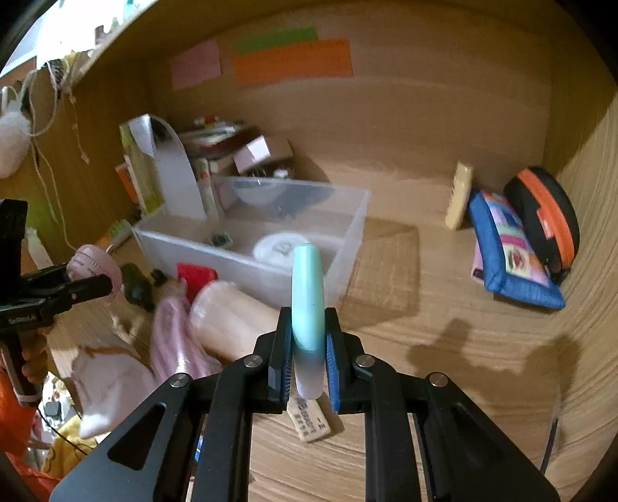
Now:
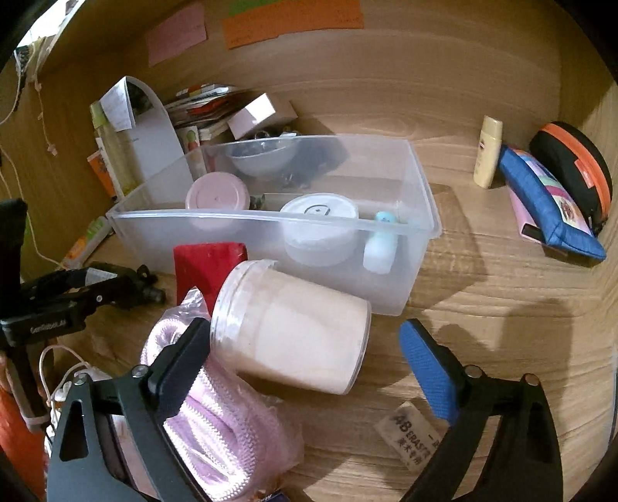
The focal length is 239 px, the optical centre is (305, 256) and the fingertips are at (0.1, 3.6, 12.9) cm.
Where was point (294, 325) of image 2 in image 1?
[235, 323]
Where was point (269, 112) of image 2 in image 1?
[265, 153]
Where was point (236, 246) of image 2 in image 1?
[212, 271]
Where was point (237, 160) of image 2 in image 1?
[238, 190]
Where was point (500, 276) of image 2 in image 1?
[432, 313]
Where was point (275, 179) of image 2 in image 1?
[266, 209]
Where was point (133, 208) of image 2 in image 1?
[150, 229]
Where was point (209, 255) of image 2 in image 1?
[197, 273]
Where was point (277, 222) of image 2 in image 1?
[236, 261]
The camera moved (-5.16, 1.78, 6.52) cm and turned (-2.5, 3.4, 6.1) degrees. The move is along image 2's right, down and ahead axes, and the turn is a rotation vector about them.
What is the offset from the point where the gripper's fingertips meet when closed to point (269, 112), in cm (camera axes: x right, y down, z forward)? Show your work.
Same point in image 1: (265, 153)
Lens distortion: too large to triangulate
Depth by eye ≈ 25.6 cm
Right of the camera ≈ -4.6 cm
Down from the camera ≈ -18.0 cm
Offset = (right, down, depth) − fingertips = (-4.6, -18.0, 25.6) − (0.1, 3.6, 12.9) = (-4.7, -21.6, 12.7) cm
Would the fingertips close on that exact spot? no
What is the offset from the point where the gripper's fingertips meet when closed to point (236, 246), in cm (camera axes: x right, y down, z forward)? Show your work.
Same point in image 1: (212, 271)
Lens distortion: too large to triangulate
Depth by eye ≈ 12.6 cm
Right of the camera = (x − centre x) × depth / focal length = (236 − 305) × 12.6 / 239 = -3.6 cm
Down from the camera = (y − centre y) × depth / focal length = (246 − 256) × 12.6 / 239 = -0.5 cm
Offset = (right, down, depth) − fingertips = (-3.6, -0.5, 12.6) − (0.1, 3.6, 12.9) = (-3.7, -4.1, -0.3) cm
Would the fingertips close on that exact spot? no
